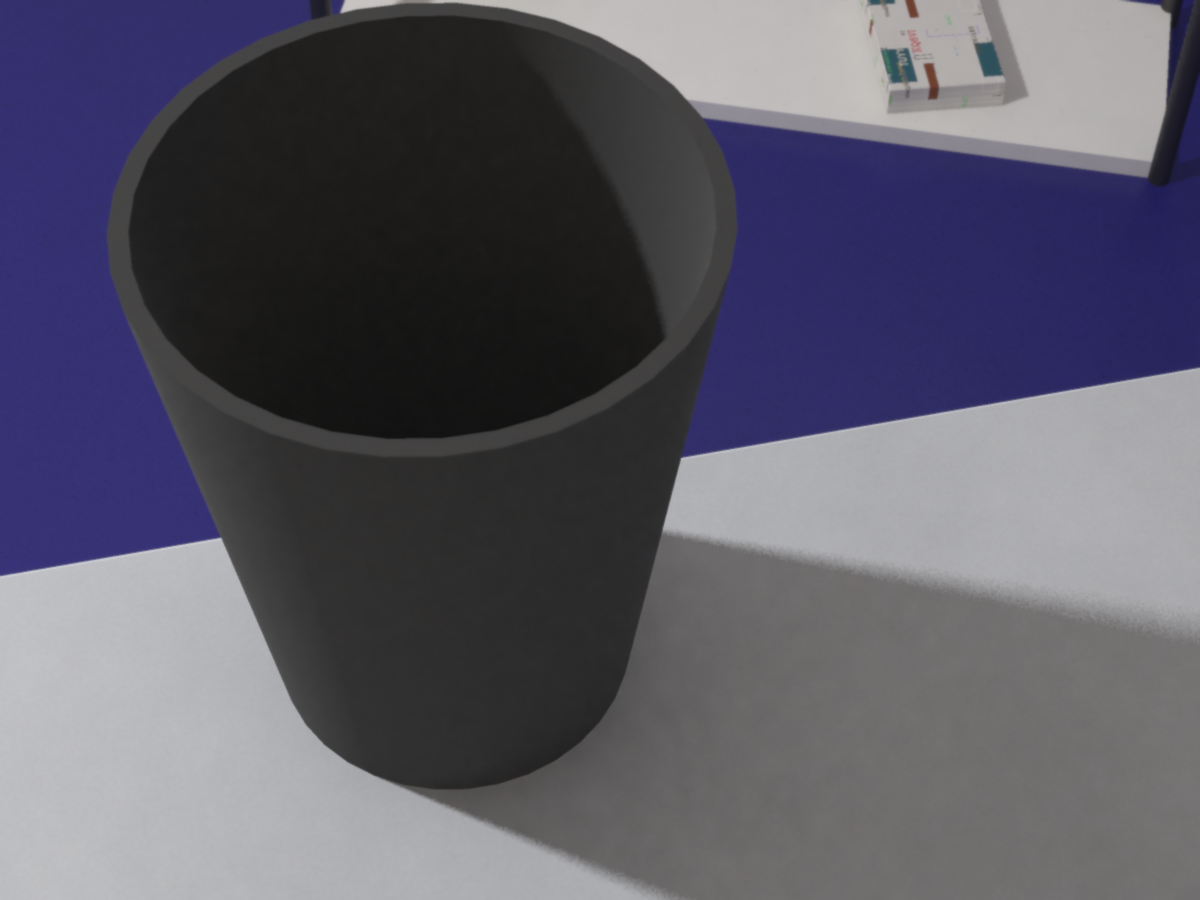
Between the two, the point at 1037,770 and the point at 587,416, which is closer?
the point at 587,416

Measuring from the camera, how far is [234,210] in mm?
365

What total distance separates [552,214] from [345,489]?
0.08 meters

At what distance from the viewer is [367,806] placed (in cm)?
39.7

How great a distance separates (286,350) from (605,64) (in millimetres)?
76

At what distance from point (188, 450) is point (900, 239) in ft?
3.93

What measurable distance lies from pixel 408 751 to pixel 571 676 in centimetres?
3.2

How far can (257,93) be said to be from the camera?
357 mm

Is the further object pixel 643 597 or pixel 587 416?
pixel 643 597

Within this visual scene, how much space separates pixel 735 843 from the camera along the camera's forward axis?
15.47 inches

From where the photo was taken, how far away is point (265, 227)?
372 millimetres

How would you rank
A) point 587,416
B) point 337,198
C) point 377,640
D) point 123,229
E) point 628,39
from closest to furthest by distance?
point 587,416 → point 123,229 → point 377,640 → point 337,198 → point 628,39

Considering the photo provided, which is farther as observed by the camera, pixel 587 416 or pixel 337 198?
pixel 337 198

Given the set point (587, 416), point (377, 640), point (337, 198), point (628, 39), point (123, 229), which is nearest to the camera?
point (587, 416)

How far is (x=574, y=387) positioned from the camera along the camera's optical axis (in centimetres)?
40.3

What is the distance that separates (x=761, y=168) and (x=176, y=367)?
4.103 ft

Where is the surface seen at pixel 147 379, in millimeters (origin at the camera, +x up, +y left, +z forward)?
(43, 276, 1426)

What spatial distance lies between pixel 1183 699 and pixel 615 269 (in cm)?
12.8

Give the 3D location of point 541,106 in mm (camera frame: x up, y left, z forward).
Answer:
(54, 9, 367)

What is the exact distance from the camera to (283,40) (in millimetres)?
355

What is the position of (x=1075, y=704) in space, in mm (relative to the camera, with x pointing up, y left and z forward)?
(-45, -83, 411)

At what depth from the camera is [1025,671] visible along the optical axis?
0.41 metres

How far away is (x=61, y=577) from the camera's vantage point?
0.43 metres
